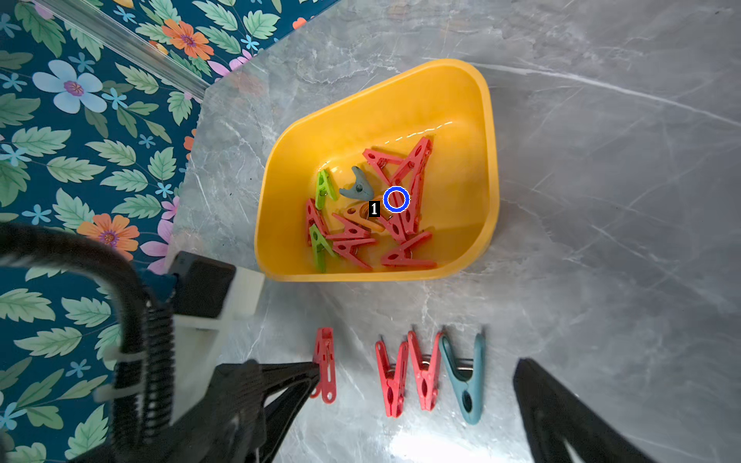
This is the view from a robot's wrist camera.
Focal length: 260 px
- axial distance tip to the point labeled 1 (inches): 7.1
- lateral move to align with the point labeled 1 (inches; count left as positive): -0.5
